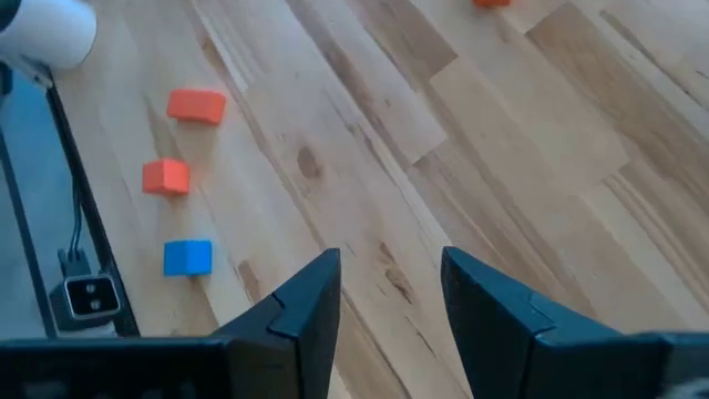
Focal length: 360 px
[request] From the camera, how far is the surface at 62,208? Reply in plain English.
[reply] Around 17.0 inches.
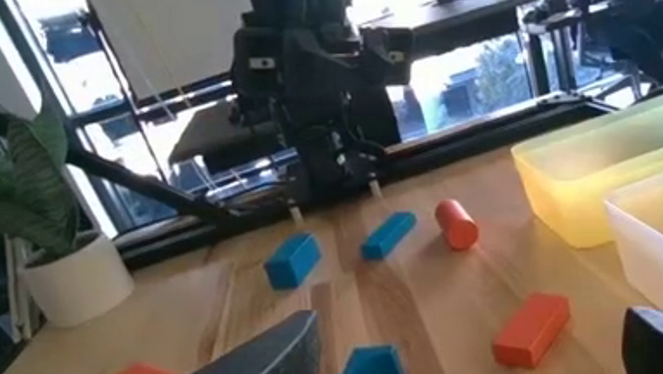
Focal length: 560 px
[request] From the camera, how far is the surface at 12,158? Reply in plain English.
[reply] Around 24.7 inches.
